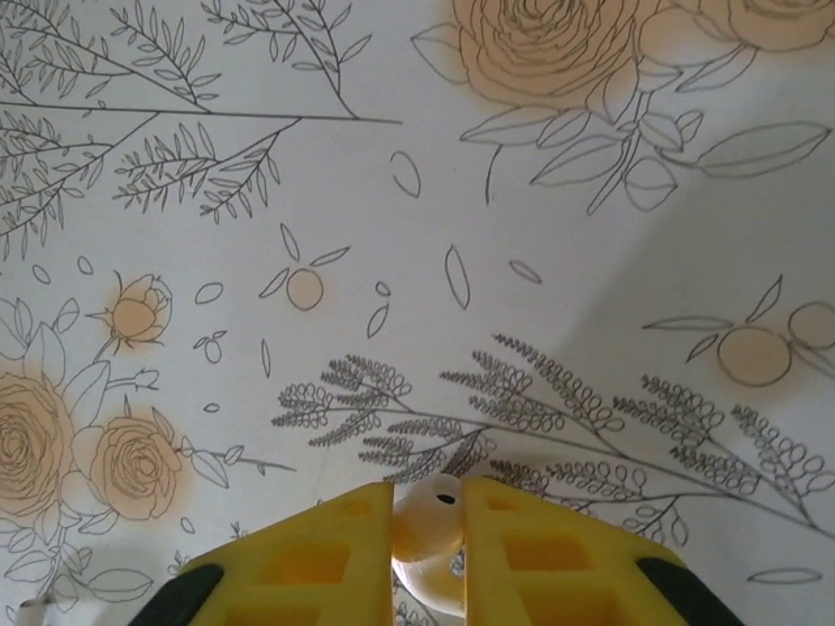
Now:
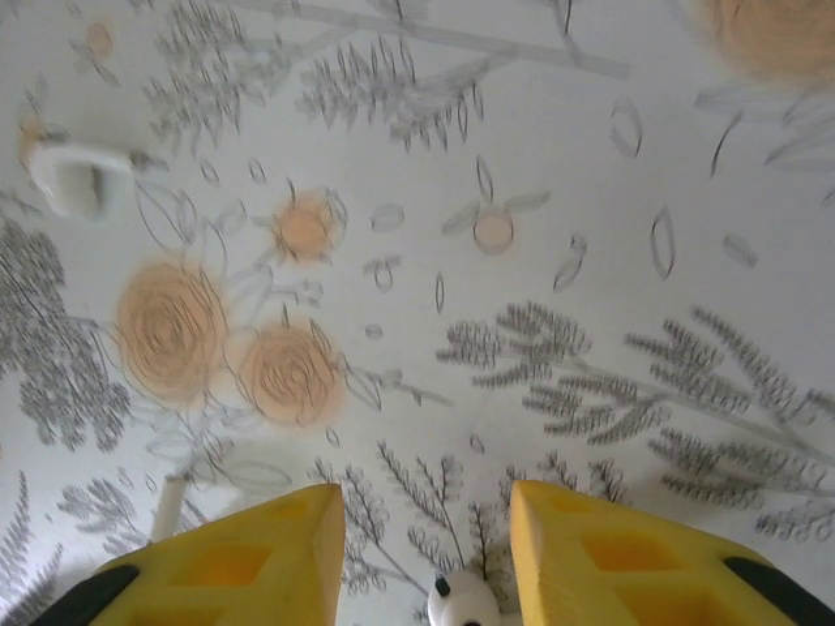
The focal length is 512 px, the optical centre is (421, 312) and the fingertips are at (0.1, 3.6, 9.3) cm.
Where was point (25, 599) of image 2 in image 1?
out of view
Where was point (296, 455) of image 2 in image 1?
[155, 553]
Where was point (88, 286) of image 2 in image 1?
out of view
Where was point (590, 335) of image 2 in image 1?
[408, 378]
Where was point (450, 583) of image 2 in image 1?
out of view
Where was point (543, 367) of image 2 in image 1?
[371, 416]
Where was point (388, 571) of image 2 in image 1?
out of view
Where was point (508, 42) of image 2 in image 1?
[291, 116]
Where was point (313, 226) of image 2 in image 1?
[142, 310]
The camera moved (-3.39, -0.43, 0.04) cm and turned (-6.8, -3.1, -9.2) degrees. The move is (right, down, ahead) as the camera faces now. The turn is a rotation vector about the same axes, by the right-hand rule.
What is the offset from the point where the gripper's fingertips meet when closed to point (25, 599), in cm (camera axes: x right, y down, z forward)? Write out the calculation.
Same point in image 1: out of view, so can't triangulate
Estimated depth ≈ 17.5 cm
Right of the camera ≈ -13.7 cm
Down from the camera ≈ 9.9 cm
From the fingertips = (right, down, depth) − fingertips = (-13.7, 9.9, 17.5) − (0.1, 3.6, 9.3) = (-13.8, 6.3, 8.2) cm
Between the fingers? no
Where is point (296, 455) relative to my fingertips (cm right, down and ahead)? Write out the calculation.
Same point in image 1: (155, 553)
Lens distortion: small
Corrected for the turn = (155, 553) rotated by (6.8, 3.1, 9.2) degrees = (171, 438)
Shift in x = 171 − 296 = -125 px
Pixels from centre = 171 − 421 = -250 px
Depth = (focal length × move right − pixels from centre × move ahead) / shift = (512 × (-3.39) − (-250) × 0.04) / (-125) = (-1735.68 − (-10)) / (-125) = -1725.68 / (-125) = 13.8 cm
Right of the camera = (x − centre x) × depth / focal length = (296 − 421) × 13.8 / 512 = -3.4 cm
Down from the camera = (y − centre y) × depth / focal length = (455 − 312) × 13.8 / 512 = 3.9 cm
From the fingertips = (right, down, depth) − fingertips = (-3.4, 3.9, 13.8) − (0.1, 3.6, 9.3) = (-3.5, 0.3, 4.5) cm
Between the fingers? no
